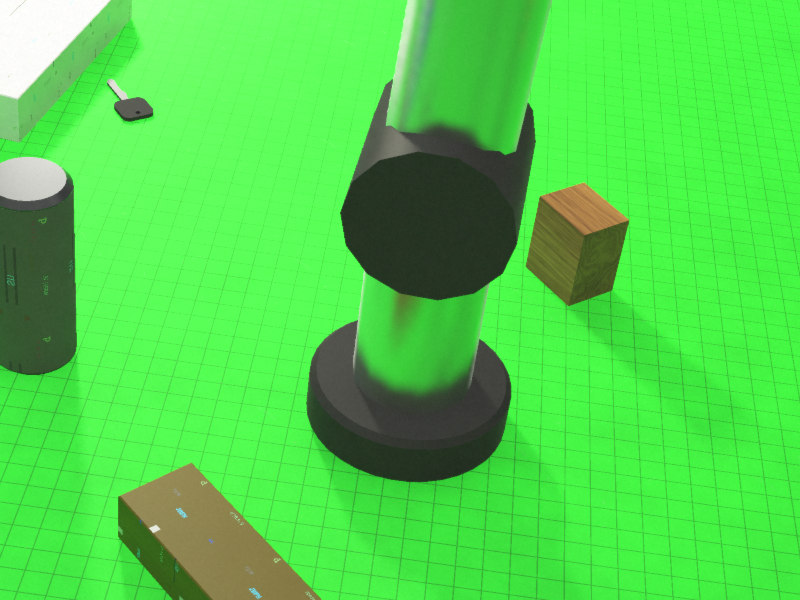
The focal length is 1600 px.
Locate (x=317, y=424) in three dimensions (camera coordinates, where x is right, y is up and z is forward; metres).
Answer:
(-0.050, -0.076, 0.977)

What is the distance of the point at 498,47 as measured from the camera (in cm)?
80.6

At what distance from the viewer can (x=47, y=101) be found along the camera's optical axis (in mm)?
1230

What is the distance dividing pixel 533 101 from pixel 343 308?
1.083 ft

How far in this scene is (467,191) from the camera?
0.839m

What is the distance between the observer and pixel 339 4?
1.422 m

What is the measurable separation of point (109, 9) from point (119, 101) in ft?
0.326

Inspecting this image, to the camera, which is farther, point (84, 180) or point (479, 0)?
point (84, 180)

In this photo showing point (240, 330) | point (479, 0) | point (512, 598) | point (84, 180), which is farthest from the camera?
point (84, 180)

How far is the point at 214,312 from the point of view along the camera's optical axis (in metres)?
1.070

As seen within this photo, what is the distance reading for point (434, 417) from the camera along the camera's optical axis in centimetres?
96.1

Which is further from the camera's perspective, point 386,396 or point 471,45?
point 386,396

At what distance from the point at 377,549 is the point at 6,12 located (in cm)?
59.1

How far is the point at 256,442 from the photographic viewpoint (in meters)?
0.978

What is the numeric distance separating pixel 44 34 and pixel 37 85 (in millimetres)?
65

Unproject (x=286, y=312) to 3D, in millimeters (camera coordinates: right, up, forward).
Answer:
(-76, -8, 1078)

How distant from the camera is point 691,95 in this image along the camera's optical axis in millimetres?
1365

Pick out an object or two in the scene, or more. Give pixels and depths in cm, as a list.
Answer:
- key (130, 105): 125.0 cm
- block (576, 243): 108.9 cm
